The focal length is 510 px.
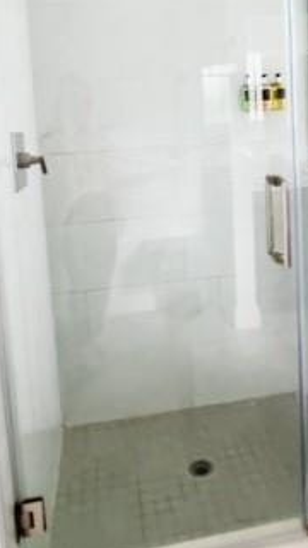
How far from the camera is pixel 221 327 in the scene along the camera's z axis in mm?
2220

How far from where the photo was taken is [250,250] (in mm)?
2128

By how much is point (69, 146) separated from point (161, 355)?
36.8 inches

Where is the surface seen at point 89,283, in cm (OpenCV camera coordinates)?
(-25, 2, 209)

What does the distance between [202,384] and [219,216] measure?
0.71m

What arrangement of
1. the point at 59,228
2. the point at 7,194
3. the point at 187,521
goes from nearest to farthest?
1. the point at 7,194
2. the point at 187,521
3. the point at 59,228

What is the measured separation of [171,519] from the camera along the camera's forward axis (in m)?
1.69

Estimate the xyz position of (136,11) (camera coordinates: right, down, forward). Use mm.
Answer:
(-73, -1001, 1821)

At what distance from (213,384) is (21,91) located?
140cm

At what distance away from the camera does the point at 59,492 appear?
1841mm

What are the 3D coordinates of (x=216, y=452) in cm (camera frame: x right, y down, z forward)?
(23, 63, 201)

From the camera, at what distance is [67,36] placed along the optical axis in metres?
1.83

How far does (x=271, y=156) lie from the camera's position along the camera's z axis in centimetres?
196

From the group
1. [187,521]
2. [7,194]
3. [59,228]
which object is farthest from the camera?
[59,228]

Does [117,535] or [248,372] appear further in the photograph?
[248,372]

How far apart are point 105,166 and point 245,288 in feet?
2.53

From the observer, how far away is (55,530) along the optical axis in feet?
5.41

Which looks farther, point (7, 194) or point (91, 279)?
point (91, 279)

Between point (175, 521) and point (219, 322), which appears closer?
point (175, 521)

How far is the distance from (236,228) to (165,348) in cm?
58

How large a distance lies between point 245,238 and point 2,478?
125 cm

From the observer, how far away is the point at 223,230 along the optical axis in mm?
2109

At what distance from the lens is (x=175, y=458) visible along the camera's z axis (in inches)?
79.0
